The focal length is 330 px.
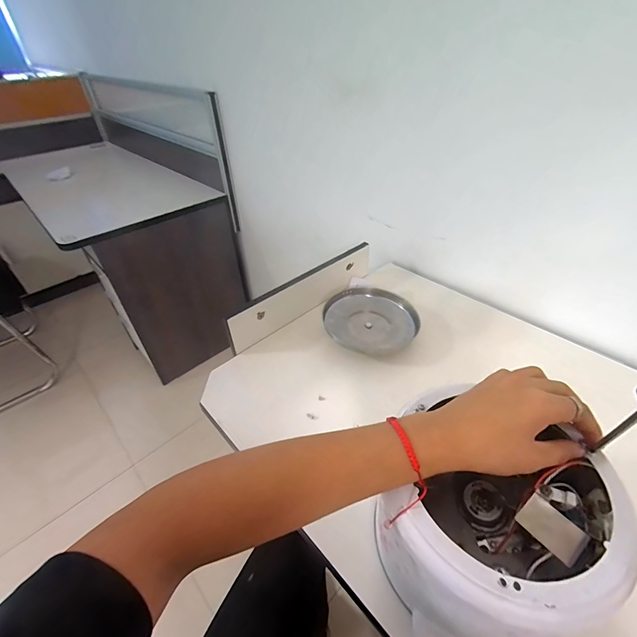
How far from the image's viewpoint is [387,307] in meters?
0.690

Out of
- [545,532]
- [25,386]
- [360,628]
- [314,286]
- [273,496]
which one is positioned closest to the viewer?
[273,496]

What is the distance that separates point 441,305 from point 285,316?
0.363 m

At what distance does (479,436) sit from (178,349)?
1629 mm

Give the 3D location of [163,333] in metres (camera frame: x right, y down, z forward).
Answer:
(-0.735, 0.069, 1.581)

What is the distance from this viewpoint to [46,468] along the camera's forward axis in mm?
1568

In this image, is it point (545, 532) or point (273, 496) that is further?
point (545, 532)

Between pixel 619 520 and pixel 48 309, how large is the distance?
251.4 cm

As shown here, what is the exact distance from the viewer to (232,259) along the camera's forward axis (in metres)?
1.531

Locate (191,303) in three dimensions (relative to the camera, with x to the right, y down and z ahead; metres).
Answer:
(-0.596, -0.070, 1.562)

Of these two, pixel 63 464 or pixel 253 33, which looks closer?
pixel 253 33

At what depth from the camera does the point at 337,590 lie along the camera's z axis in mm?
941

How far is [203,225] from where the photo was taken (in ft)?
4.319

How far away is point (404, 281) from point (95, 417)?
1.613m

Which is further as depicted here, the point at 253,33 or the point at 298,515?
the point at 253,33

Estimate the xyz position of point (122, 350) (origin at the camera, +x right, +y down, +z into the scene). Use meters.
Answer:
(-0.925, 0.152, 1.571)

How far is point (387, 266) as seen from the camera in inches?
34.94

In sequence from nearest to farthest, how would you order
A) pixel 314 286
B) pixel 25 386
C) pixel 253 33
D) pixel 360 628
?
pixel 314 286, pixel 360 628, pixel 253 33, pixel 25 386

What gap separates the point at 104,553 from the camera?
235mm

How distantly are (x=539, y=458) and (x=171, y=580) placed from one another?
0.309 meters

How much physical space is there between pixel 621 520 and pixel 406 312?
1.446 ft

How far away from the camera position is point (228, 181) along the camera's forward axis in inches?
50.39

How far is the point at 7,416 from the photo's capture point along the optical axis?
1415 millimetres
